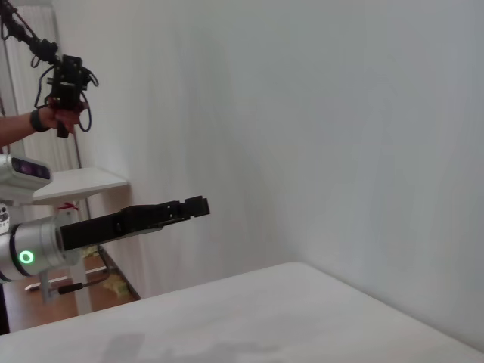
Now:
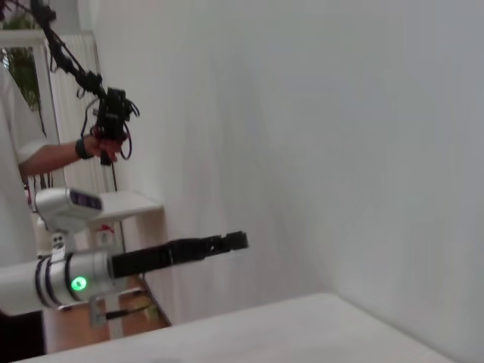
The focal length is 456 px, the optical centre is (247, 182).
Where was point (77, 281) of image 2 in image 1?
[23, 255]
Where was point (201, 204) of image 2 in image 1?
[167, 178]
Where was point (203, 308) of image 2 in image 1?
[172, 283]
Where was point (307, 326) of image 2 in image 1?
[273, 295]
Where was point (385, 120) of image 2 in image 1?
[350, 84]
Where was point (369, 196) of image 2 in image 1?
[334, 163]
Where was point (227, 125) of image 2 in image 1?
[191, 96]
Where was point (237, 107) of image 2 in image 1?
[201, 75]
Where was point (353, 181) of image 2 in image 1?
[319, 148]
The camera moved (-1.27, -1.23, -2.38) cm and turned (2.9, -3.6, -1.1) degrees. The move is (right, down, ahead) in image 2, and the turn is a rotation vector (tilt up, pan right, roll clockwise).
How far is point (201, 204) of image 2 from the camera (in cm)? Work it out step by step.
Same point in image 1: (167, 178)
Lens distortion: small
With the camera's turn undone = (167, 178) rotated by (-2.9, 3.6, 1.1) degrees = (196, 200)
Parallax in x = 196 - 201 = -5 px, too small to triangulate
Estimated depth ≈ 149.9 cm
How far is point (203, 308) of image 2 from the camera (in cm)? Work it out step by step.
Same point in image 1: (172, 283)
Lens distortion: small
With the camera's turn undone = (172, 283) rotated by (-2.9, 3.6, 1.1) degrees = (198, 305)
Parallax in x = 198 - 203 = -5 px, too small to triangulate
Estimated depth ≈ 159.8 cm
